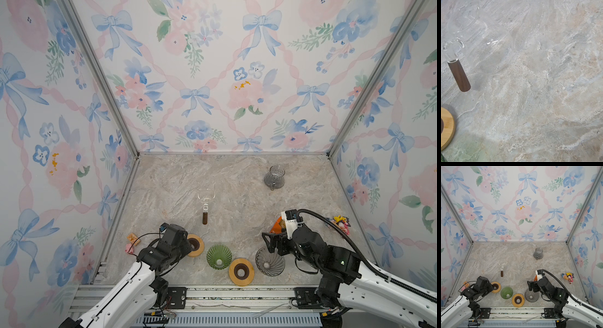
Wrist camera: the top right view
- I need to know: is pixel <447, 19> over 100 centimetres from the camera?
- no
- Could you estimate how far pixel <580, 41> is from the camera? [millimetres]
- 327 millimetres
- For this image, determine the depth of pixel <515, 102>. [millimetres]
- 323 millimetres
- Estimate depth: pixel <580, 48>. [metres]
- 0.32 metres
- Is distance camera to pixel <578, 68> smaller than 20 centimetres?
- no
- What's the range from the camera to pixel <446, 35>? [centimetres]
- 58 centimetres
